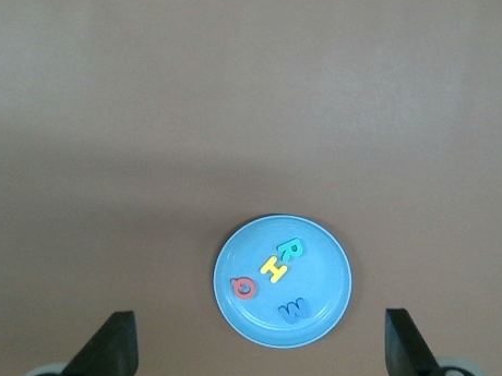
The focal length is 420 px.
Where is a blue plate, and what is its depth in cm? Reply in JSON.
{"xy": [283, 279], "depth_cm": 62.1}
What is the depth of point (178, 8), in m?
0.596
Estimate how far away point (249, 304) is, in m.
0.625
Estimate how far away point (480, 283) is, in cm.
61.7
